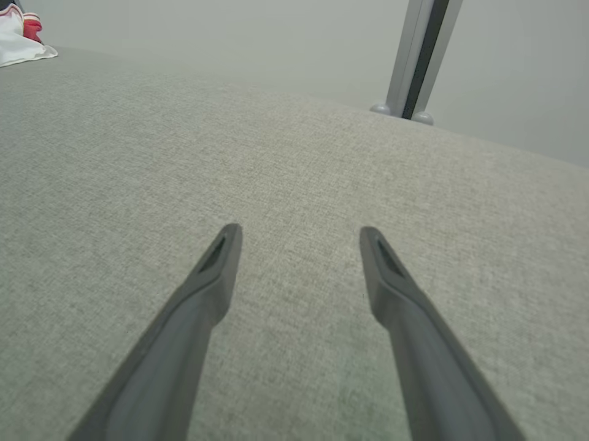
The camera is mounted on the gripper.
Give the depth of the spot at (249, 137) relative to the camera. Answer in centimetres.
21.9 cm

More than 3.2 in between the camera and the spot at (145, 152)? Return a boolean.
true

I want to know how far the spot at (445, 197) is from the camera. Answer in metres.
0.177 m

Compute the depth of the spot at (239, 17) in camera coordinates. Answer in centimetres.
54.9 cm

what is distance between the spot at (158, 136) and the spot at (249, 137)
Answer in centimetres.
6.4 cm

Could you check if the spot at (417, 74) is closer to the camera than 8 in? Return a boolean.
false

